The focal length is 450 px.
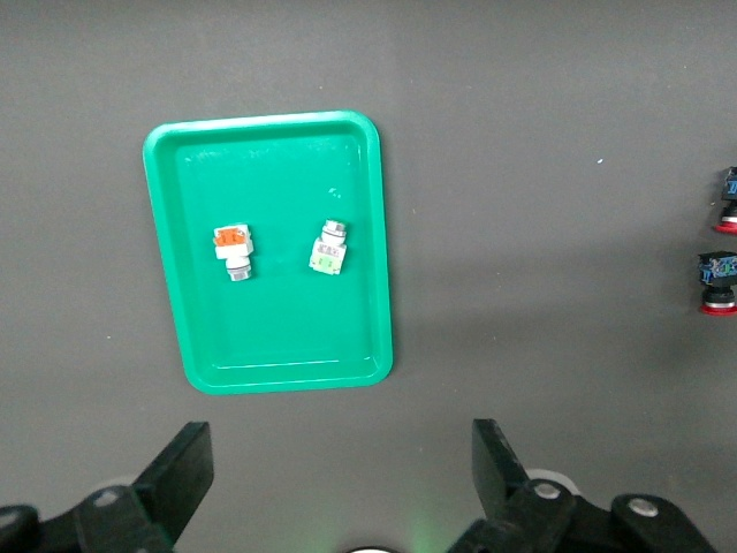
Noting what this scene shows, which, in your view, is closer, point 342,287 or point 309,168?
point 309,168

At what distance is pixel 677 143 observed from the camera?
52.0cm

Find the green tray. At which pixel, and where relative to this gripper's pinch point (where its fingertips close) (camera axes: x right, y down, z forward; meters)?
(276, 328), offset (-0.112, -0.001, 0.413)

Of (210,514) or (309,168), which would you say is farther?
(210,514)

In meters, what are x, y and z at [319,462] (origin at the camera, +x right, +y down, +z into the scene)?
(-0.074, 0.257, 0.631)

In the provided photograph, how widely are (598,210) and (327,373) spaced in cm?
39.2

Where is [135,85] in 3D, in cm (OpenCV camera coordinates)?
(-26.7, -22.1, 50.0)

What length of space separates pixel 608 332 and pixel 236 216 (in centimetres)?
49.8

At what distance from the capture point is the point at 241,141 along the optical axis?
0.514m

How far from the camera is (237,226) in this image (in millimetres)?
524

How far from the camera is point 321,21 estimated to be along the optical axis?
1.588 feet

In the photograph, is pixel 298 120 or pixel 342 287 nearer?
pixel 298 120

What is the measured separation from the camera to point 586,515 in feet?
0.337

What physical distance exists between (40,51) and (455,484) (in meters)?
0.749

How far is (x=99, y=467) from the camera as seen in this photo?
2.074 feet

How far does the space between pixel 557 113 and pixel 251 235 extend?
1.273 feet

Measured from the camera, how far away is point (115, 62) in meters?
0.494

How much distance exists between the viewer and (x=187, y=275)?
0.544 m
